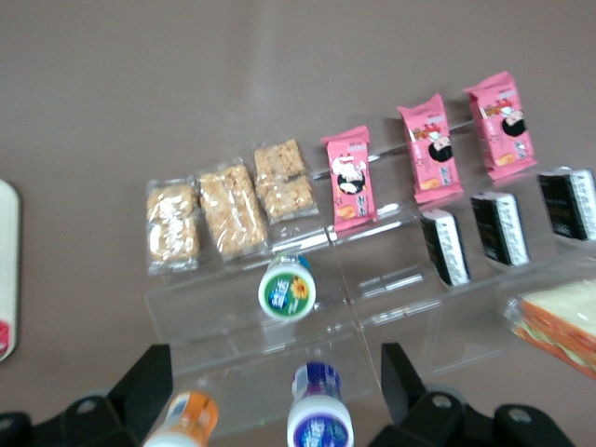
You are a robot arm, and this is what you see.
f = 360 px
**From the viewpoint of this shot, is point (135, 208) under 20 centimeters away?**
nope

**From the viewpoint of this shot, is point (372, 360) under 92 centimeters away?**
yep

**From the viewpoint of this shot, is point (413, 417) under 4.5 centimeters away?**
nope

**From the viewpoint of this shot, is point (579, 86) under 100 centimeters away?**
yep

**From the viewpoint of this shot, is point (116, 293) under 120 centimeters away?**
yep

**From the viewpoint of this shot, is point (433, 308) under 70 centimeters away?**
yep

